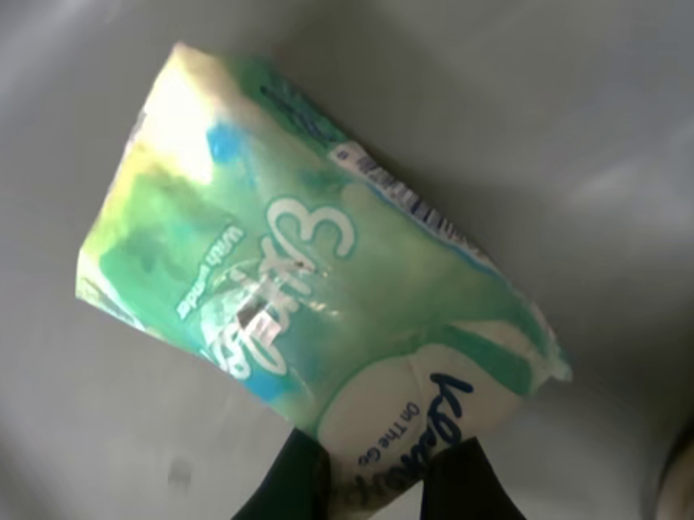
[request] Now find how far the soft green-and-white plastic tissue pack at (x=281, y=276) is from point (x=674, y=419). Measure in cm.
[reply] 8.9 cm.
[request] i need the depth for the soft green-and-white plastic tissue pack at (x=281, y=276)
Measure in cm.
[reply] 7.4 cm.
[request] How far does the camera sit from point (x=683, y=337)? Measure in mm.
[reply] 94 mm.
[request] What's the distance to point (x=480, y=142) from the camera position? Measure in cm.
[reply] 9.2 cm.
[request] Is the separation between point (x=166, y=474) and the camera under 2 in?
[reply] Nope.
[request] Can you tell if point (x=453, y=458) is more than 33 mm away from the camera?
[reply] Yep.
